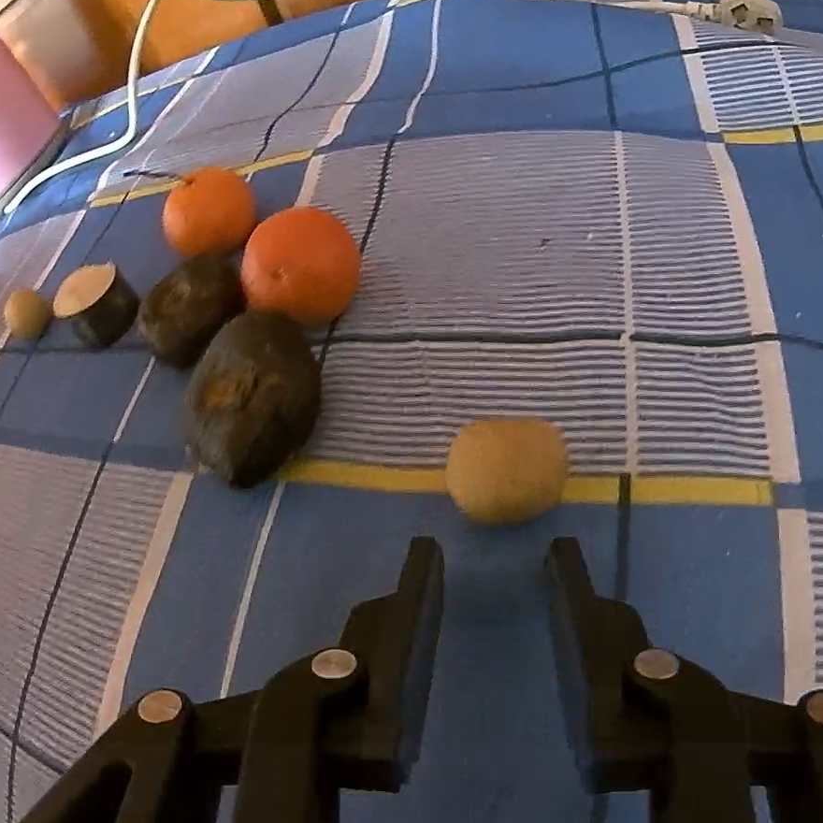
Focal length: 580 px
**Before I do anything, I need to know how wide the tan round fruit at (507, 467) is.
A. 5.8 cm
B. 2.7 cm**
B

